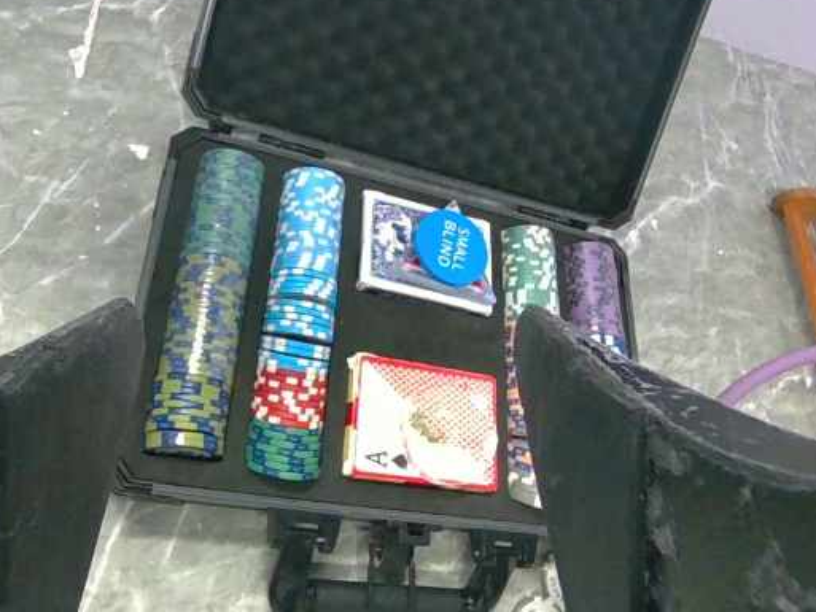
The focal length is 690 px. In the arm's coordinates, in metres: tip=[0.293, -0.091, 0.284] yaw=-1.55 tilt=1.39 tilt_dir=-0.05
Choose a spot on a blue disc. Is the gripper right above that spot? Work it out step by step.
Blue disc: at (447, 237)
Spot straight below the gripper: (166, 467)
Gap right in the image: about 0.146 m
Gap up in the image: about 0.142 m
Image right, in the arm's axes = (cos(yaw), sin(yaw)) = (cos(-1.55), sin(-1.55)) = (0.021, -1.000)
Image up, in the arm's axes = (-sin(yaw), cos(yaw)) = (1.000, 0.021)
Move = gap right * image right + gap up * image up = 0.146 * (0.021, -1.000) + 0.142 * (1.000, 0.021) = (0.145, -0.143) m
Target = tip + move = (0.293, -0.091) + (0.145, -0.143) = (0.438, -0.234) m
Length of the move = sqrt(0.145^2 + (-0.143)^2) = 0.204 m
Lined up (within 0.02 m)? 0.204 >= 0.02, so no
